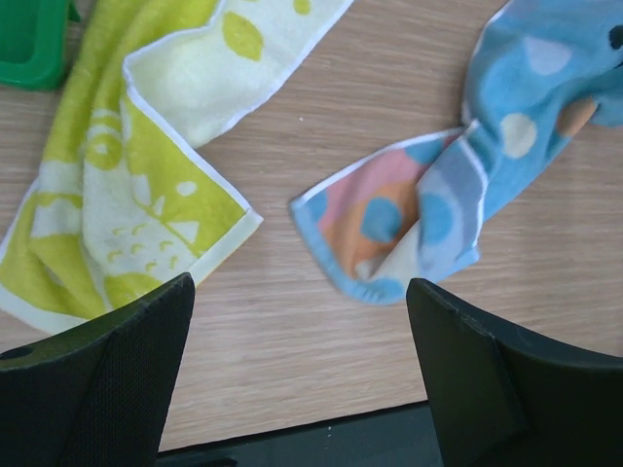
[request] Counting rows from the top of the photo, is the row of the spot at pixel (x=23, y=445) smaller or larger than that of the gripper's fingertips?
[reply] larger
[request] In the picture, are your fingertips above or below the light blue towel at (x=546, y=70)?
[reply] below
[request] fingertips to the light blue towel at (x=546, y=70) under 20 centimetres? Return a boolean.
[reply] false
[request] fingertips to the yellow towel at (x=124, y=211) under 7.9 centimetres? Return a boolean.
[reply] false
